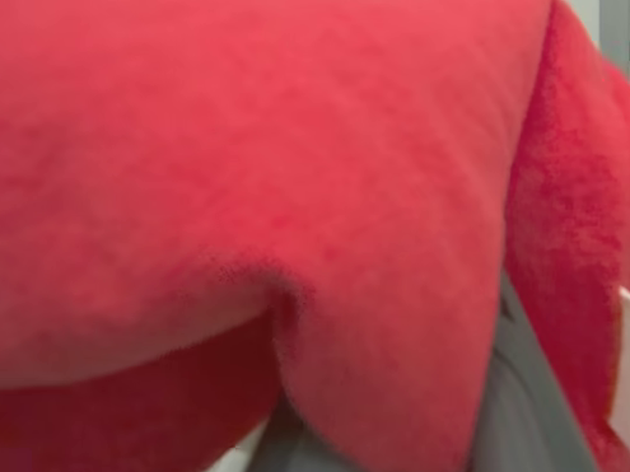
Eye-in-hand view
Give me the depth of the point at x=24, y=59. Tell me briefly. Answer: I'd estimate 2.5 inches.
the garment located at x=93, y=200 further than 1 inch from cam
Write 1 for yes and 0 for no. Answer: 1
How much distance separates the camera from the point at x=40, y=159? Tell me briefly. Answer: Close to 2.4 inches.
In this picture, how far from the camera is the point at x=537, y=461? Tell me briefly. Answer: Looks like 2.4 inches.
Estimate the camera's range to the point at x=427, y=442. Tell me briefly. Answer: Its depth is about 2.7 inches.
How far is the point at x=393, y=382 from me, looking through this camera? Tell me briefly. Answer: Somewhere near 2.6 inches.
